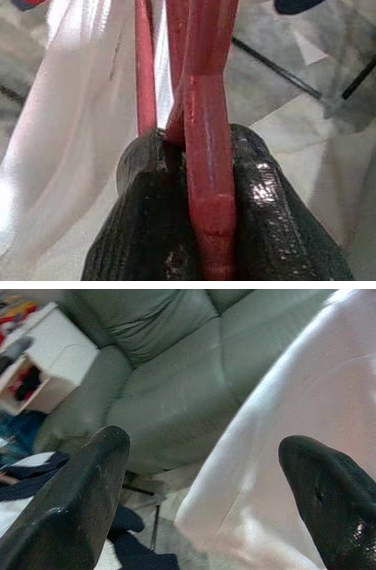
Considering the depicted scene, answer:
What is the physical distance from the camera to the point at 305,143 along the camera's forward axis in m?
1.09

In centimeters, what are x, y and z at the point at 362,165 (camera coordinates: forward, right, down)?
(111.2, 42.5, 6.1)

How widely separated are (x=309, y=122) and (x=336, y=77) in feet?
0.69

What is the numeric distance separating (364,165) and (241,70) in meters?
0.38

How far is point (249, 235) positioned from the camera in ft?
0.20

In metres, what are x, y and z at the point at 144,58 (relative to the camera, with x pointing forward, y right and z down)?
(0.133, -0.013, -0.025)

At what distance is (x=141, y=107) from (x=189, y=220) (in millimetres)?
69

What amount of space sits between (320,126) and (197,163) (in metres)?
1.12

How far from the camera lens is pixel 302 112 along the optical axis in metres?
1.14

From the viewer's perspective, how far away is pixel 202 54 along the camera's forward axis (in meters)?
0.06

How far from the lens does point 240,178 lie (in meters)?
0.07

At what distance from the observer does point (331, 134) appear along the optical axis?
1133mm

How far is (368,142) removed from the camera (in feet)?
3.82

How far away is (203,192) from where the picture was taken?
0.207 feet

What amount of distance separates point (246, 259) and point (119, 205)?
0.064 feet

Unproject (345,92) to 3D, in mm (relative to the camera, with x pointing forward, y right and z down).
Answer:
(1108, 387, -117)

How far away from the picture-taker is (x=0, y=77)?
0.89 meters
